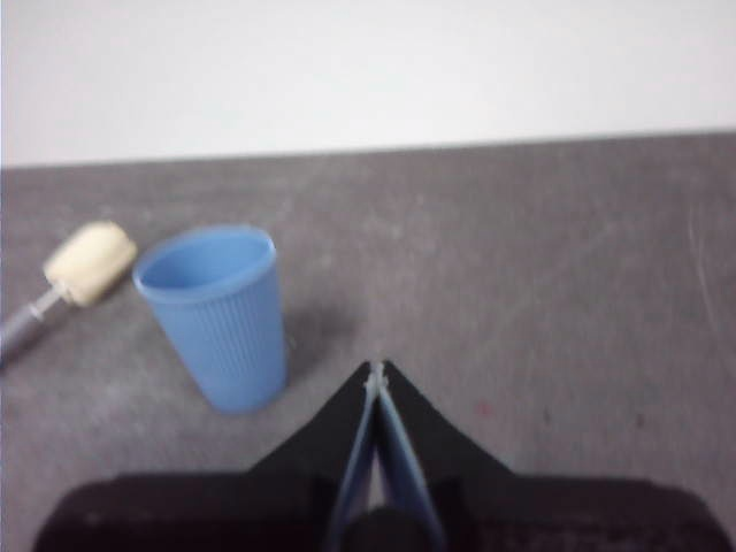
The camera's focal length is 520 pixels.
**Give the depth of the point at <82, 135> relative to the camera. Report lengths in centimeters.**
81.9

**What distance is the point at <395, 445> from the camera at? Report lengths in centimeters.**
9.9

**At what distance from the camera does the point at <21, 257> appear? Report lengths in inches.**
23.3

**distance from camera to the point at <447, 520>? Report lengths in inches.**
2.6

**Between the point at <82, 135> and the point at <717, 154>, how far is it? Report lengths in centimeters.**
89.8

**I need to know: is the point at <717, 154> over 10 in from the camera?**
Yes

